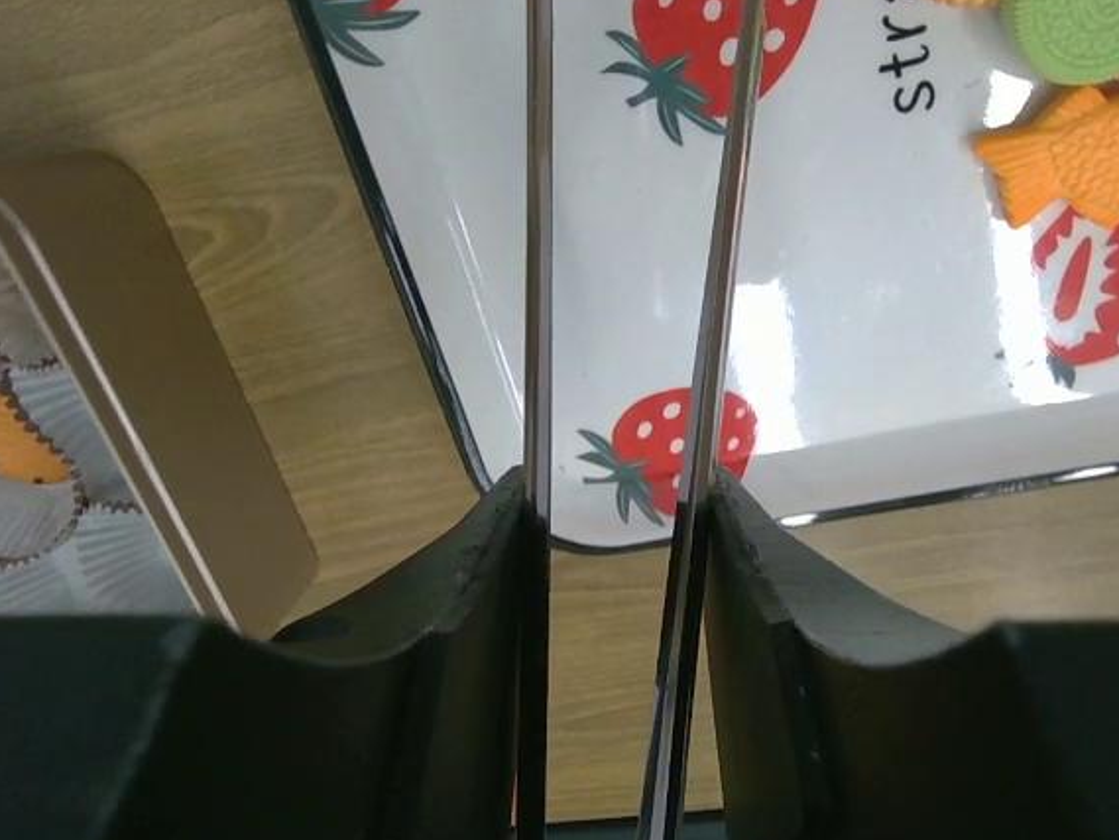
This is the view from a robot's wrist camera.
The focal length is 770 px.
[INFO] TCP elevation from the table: 11.4 cm
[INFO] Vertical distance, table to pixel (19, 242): 5.6 cm
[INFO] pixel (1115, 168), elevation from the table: 2.1 cm
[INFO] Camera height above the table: 24.2 cm
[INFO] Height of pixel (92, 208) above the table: 2.8 cm
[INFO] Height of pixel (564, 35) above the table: 0.0 cm
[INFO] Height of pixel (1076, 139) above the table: 1.9 cm
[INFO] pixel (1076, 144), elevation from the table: 1.9 cm
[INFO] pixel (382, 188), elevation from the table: 1.5 cm
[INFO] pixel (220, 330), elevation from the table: 0.0 cm
